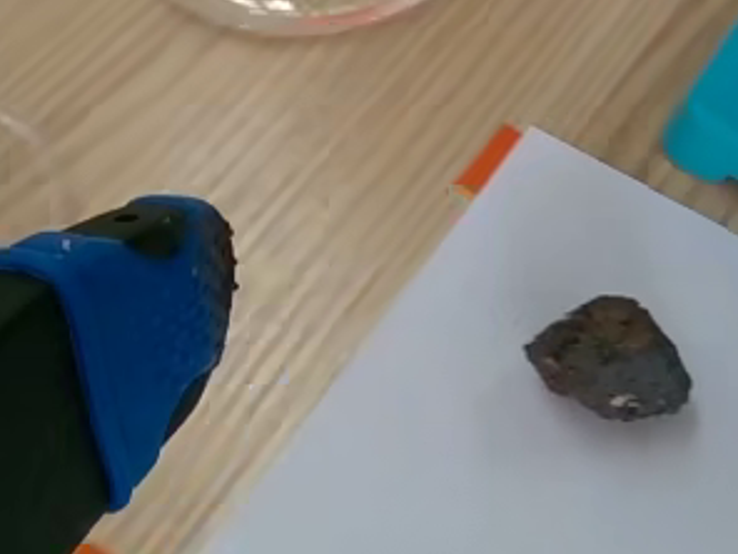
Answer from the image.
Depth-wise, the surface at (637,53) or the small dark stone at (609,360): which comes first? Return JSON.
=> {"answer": "small dark stone at (609,360)"}
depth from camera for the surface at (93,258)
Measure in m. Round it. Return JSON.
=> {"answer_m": 0.09}
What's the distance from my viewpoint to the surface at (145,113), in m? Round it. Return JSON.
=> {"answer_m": 0.22}
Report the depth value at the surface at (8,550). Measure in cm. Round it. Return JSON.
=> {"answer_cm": 9}
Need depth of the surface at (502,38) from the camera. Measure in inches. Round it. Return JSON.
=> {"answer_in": 9}
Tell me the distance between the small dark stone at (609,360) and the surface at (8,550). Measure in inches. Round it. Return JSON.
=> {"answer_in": 4}
